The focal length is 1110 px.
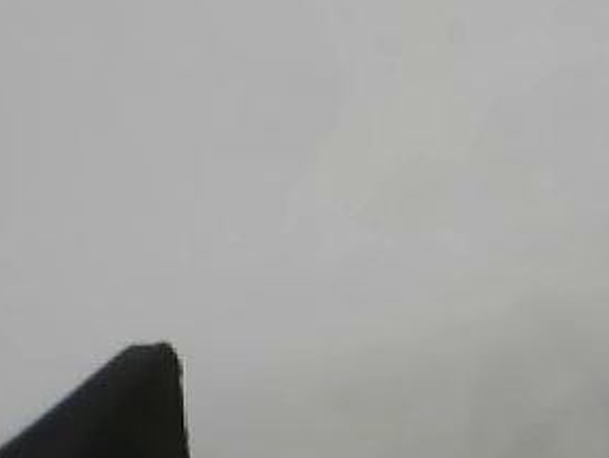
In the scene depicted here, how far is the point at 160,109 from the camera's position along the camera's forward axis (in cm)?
31.1

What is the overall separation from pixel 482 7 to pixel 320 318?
0.11 meters

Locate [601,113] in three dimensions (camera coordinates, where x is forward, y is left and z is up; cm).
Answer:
(26.3, -7.2, 2.8)

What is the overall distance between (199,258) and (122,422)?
15.9 centimetres

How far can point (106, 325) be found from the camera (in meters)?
0.26

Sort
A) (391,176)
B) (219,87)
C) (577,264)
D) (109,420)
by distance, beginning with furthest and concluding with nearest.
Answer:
(219,87)
(391,176)
(577,264)
(109,420)

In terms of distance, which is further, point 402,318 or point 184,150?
point 184,150

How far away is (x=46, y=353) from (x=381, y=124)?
95mm

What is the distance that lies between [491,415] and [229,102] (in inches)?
5.05

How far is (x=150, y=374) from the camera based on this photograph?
115 millimetres

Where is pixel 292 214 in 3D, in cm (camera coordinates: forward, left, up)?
(26.7, 0.3, 0.3)

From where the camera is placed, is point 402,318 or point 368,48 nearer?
point 402,318

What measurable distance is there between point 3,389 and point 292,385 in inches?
2.53

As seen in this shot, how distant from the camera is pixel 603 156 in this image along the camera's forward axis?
25.3 cm

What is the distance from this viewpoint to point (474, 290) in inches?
9.27

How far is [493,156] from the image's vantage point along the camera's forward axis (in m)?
0.26

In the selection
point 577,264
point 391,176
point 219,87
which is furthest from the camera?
point 219,87

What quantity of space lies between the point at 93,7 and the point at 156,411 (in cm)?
26.1

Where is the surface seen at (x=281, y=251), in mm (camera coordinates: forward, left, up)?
(259, 5, -5)

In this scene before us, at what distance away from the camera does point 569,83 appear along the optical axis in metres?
0.27

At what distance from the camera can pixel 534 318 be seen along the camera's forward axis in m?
0.23

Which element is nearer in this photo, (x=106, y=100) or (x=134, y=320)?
(x=134, y=320)

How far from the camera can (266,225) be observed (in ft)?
0.88
